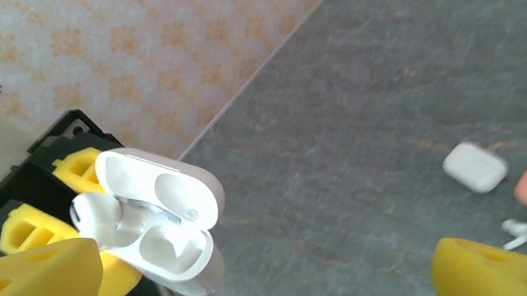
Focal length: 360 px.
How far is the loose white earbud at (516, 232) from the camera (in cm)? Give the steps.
Actual size ≈ 2.5 cm
Endpoints: (516, 220), (518, 246)
Apparent size = sqrt((518 - 516)^2 + (246 - 220)^2) = 26 px
Distance = focal length * actual size / apparent size = 360 * 2.5 / 26 = 34.6 cm
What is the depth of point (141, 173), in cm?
13.9
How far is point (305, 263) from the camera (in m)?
0.466
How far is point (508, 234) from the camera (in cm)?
36.6
